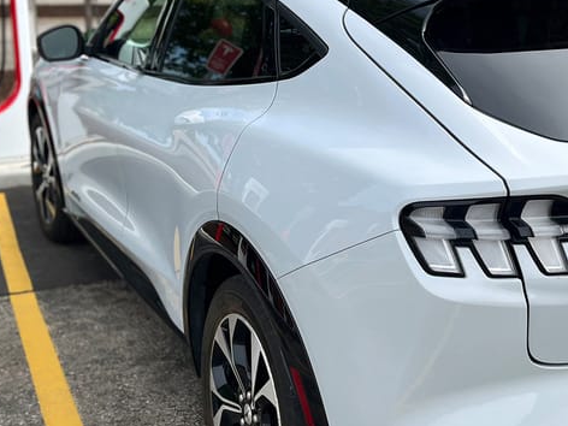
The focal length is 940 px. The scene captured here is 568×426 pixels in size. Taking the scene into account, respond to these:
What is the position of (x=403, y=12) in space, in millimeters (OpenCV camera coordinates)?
(311, -521, 2418)

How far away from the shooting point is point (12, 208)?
22.6 feet

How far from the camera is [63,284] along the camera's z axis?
522cm

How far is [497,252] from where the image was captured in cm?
197

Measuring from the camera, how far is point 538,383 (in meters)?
2.02

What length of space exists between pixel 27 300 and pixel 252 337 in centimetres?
268

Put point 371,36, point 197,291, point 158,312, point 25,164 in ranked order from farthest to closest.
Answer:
point 25,164
point 158,312
point 197,291
point 371,36

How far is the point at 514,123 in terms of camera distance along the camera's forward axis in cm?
213

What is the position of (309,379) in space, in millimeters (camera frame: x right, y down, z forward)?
(63, 401, 2266)

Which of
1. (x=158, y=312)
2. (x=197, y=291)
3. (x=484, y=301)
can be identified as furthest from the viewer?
(x=158, y=312)

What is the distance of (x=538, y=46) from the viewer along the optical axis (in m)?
2.38

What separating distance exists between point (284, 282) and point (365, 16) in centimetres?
76

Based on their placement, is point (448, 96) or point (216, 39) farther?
point (216, 39)

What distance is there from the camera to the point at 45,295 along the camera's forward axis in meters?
5.05

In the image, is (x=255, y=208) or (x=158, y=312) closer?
(x=255, y=208)

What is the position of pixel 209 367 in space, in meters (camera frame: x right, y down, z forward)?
(-0.22, 0.47, 2.90)

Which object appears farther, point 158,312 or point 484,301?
point 158,312

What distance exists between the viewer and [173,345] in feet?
14.2

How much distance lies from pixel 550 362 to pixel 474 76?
71cm

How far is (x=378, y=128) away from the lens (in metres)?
2.28

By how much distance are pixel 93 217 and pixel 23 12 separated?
4.21m

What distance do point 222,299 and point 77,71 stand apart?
2289 mm

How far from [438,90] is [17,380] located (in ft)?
8.33
